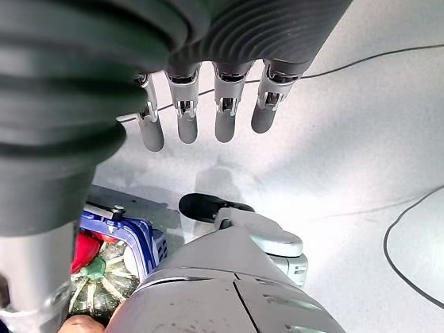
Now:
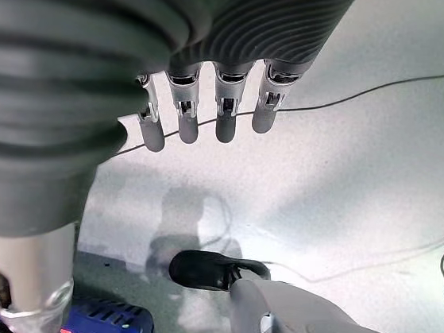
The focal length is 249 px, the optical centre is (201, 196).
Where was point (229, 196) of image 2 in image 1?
[227, 150]
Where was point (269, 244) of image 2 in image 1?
[261, 191]
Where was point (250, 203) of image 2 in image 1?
[246, 156]
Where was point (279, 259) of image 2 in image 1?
[265, 205]
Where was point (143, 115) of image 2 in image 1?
on the gripper
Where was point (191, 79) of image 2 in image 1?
on the gripper
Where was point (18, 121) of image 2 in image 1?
on the gripper
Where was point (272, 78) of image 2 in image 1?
on the gripper
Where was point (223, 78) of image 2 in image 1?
on the gripper
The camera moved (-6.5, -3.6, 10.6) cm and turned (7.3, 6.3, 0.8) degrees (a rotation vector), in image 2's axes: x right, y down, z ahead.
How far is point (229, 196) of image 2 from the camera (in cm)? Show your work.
Same point in image 1: (227, 150)
Lens distortion: small
Corrected for the turn = (227, 150) rotated by (-7.3, -6.3, -0.8) degrees = (199, 182)
Parallax in x = 199 − 229 = -30 px
Pixels from centre = 199 − 201 = -2 px
Depth = (focal length × move right − pixels from centre × move ahead) / parallax = (249 × (-6.5) − (-2) × 10.6) / (-30) = (-1618.5 − (-21.2)) / (-30) = -1597.3 / (-30) = 53.2 cm
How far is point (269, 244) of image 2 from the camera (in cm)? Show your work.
Same point in image 1: (261, 191)
Lens distortion: small
Corrected for the turn = (261, 191) rotated by (-7.3, -6.3, -0.8) degrees = (233, 222)
Parallax in x = 233 − 269 = -36 px
Pixels from centre = 233 − 201 = 32 px
Depth = (focal length × move right − pixels from centre × move ahead) / parallax = (249 × (-6.5) − 32 × 10.6) / (-36) = (-1618.5 − 339.2) / (-36) = -1957.7 / (-36) = 54.4 cm
